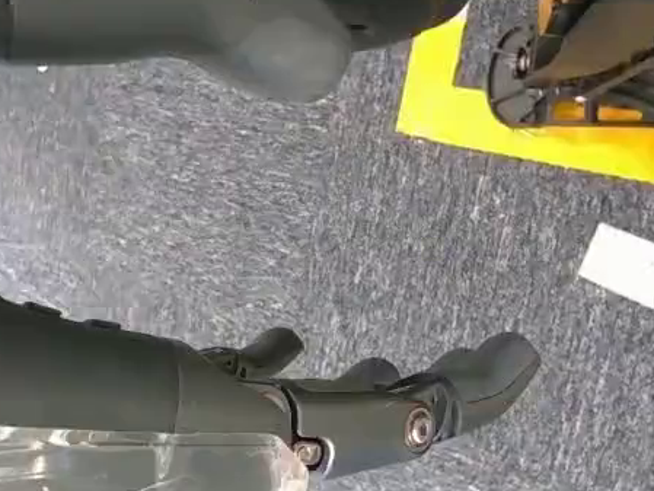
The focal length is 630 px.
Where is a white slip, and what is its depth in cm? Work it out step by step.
Position in the image: (637, 267)
Edges: (622, 295), (645, 239)
Size in pixels = sqrt((645 - 622)^2 + (295 - 239)^2) = 61 px
Real size: about 5.5 cm
Distance = focal length * real size / size in pixels = 630 * 5.5 / 61 = 56.8 cm
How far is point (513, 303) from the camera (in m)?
0.634
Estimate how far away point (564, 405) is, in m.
0.614
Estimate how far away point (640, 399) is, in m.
0.573
